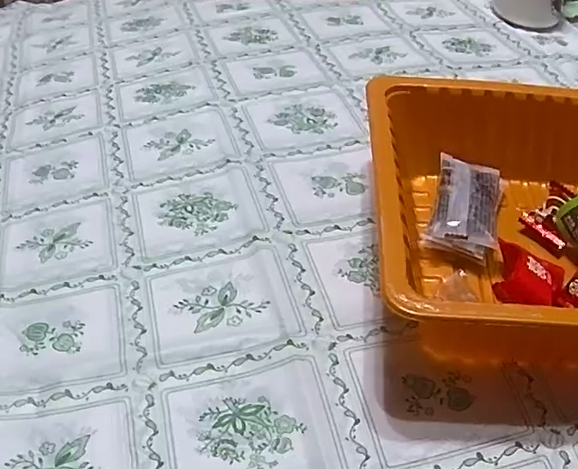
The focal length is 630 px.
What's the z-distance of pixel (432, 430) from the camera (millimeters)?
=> It's about 307 millimeters away.
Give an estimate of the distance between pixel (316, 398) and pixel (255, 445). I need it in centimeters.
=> They're about 4.0 centimeters apart.
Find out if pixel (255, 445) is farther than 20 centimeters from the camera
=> yep
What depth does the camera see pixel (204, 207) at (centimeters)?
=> Close to 44.0 centimeters.
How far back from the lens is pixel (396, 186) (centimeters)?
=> 34.5 centimeters or so.
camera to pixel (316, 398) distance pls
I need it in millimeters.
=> Looks like 321 millimeters.
